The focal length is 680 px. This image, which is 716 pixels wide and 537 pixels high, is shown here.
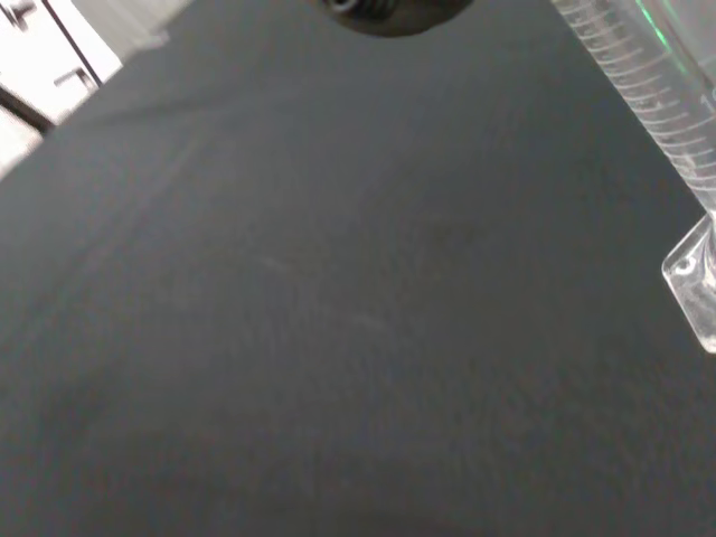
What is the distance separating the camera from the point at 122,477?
0.31 m

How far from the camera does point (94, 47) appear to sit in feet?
8.04

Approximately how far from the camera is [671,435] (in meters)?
0.23

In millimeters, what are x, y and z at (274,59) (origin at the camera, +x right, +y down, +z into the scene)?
(-79, -193, 630)

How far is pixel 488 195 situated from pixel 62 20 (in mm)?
2433

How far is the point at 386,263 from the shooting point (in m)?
0.36

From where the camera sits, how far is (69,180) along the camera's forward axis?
598 mm

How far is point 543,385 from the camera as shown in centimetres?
26.7

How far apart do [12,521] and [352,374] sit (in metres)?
0.17

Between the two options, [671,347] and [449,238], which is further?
[449,238]

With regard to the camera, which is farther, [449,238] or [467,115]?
[467,115]

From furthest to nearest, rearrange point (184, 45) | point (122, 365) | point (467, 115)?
point (184, 45) > point (467, 115) > point (122, 365)

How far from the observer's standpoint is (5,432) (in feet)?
1.22

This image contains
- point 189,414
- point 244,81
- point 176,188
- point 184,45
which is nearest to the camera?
point 189,414

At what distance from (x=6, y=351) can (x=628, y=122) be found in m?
0.39

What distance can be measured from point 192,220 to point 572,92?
0.26 metres

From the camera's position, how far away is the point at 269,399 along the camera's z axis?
12.43 inches

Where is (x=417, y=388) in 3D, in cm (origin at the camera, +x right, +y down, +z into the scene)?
(2.4, 5.0, 28.9)

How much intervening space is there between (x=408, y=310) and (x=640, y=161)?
0.14 m

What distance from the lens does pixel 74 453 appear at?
33.8cm

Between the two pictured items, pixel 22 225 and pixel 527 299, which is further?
pixel 22 225

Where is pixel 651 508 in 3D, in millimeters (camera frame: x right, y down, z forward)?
(92, 76, 218)

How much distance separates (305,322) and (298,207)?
10.7 centimetres
